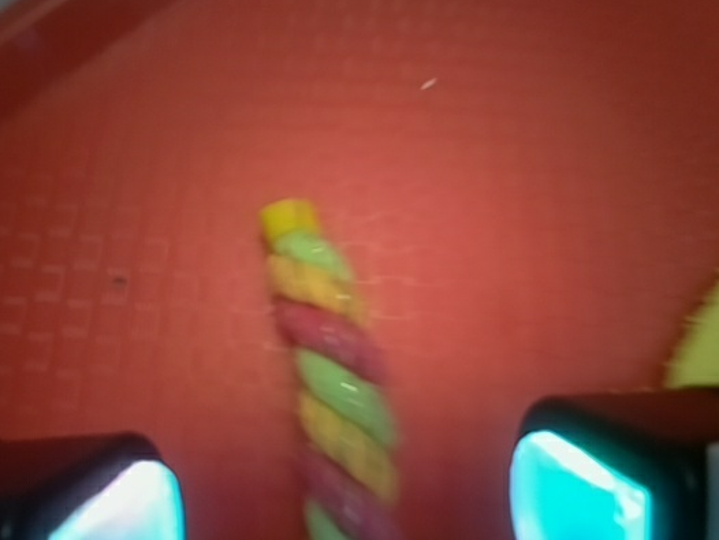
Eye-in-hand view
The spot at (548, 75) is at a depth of 5 inches.
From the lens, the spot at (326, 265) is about 4 inches away.
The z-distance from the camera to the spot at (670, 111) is 6 inches.
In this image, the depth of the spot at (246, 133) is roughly 5 inches.
